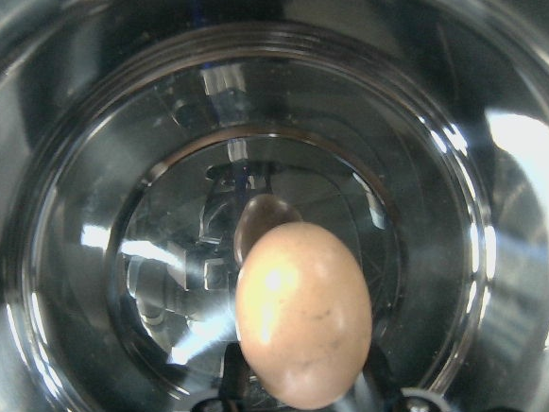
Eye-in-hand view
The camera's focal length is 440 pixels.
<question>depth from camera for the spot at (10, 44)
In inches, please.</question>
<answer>4.4</answer>
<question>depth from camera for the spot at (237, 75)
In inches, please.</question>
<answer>6.7</answer>
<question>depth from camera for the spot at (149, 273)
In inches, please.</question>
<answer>7.5</answer>
